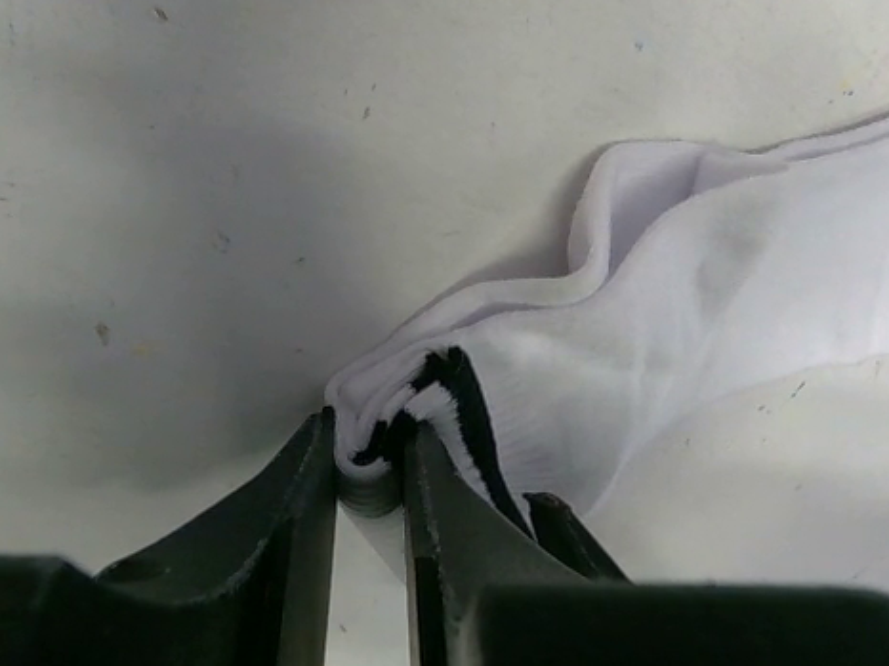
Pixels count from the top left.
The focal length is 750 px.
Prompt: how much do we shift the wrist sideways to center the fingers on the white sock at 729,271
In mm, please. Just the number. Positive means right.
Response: +86

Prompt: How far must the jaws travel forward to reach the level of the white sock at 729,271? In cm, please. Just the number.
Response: 5.0

